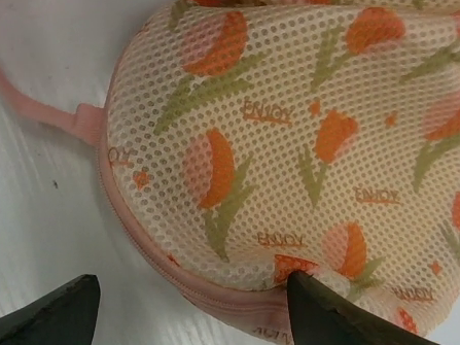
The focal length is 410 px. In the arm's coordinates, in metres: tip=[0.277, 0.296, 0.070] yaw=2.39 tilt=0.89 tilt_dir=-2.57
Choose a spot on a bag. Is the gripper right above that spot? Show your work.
Bag: at (290, 125)
Spot straight below the gripper: (192, 281)
Offset right in the image ≈ 0.039 m
Offset up in the image ≈ 0.058 m
Image right, in the arm's axes = (cos(yaw), sin(yaw)) = (cos(2.39), sin(2.39)) = (-0.731, 0.683)
Image up, in the arm's axes = (-sin(yaw), cos(yaw)) = (-0.683, -0.731)
Move = offset right * image right + offset up * image up = 0.039 * (-0.731, 0.683) + 0.058 * (-0.683, -0.731) = (-0.068, -0.016) m
Goal = tip + move = (0.277, 0.296) + (-0.068, -0.016) = (0.209, 0.280) m
Distance to move = sqrt((-0.068)^2 + (-0.016)^2) = 0.070 m
Lined up (within 0.02 m)? 0.070 >= 0.02, so no
